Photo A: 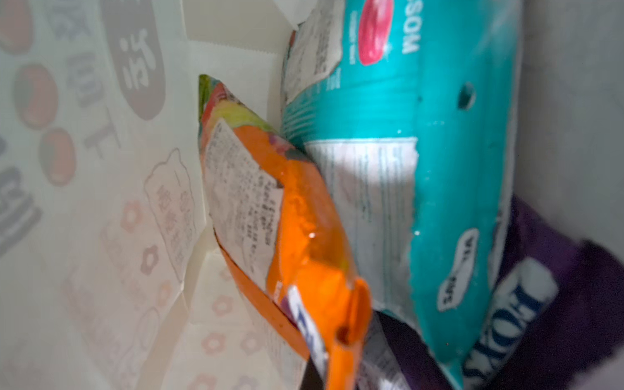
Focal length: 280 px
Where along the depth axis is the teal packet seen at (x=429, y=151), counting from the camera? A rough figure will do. The camera is 7 centimetres from the teal packet seen at (x=429, y=151).
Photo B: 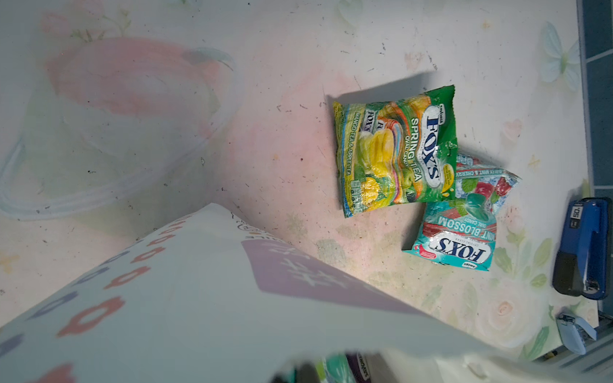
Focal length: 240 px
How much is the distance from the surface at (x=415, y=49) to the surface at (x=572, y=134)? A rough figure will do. 32 centimetres
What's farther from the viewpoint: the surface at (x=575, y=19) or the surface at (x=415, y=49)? The surface at (x=575, y=19) is more distant.
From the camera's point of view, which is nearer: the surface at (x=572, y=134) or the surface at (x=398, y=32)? That would be the surface at (x=398, y=32).
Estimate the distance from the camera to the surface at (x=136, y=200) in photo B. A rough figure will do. Around 26 centimetres.
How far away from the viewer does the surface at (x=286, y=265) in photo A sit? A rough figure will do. Roughly 8 centimetres.
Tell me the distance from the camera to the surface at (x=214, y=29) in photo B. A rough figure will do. Its depth is about 28 centimetres.
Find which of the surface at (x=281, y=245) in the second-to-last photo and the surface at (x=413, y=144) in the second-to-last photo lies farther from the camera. Looks like the surface at (x=281, y=245) in the second-to-last photo.
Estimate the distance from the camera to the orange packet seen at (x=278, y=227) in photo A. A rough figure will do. Maybe 9 centimetres.
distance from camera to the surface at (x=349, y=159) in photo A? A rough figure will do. Maybe 9 centimetres.
